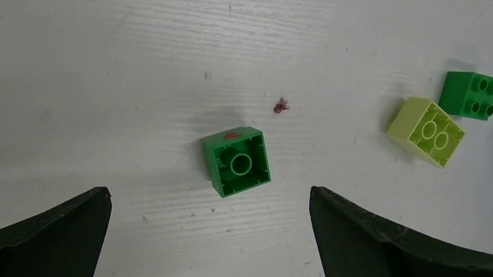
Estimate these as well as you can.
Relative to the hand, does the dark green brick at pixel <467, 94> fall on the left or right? Right.
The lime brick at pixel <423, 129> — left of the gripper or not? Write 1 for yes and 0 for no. 0
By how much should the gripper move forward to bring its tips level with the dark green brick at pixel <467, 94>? 10 cm.
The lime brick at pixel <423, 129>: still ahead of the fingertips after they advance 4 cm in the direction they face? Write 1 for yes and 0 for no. 1
